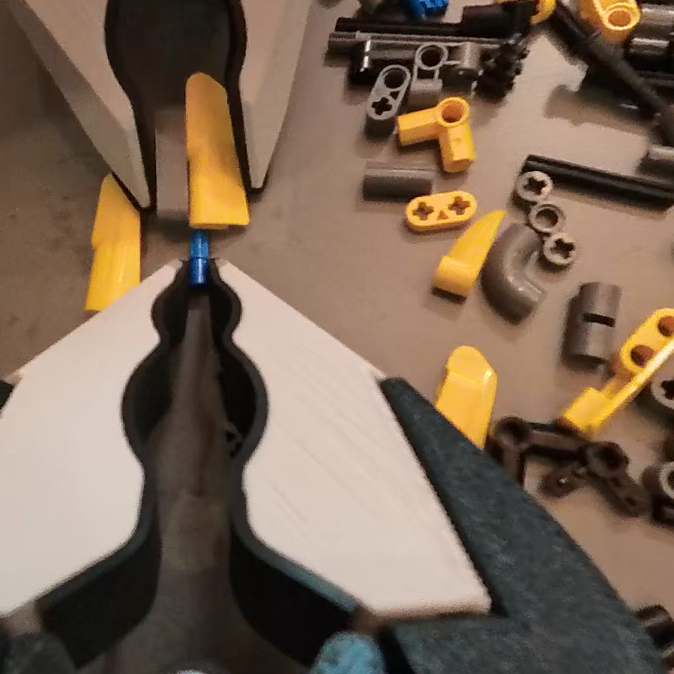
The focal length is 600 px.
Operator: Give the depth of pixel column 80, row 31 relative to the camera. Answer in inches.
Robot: Roughly 4.6 inches from the viewpoint.
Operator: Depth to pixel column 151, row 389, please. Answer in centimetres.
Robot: I'd estimate 9.7 centimetres.
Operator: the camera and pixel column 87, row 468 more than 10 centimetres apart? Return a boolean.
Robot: false
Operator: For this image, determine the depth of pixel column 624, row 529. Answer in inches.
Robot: It's 5.4 inches away.
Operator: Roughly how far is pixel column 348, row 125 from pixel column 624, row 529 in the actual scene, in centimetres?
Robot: I'd say 11.0 centimetres.
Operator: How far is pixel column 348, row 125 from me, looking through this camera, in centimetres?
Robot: It's about 16.0 centimetres away.
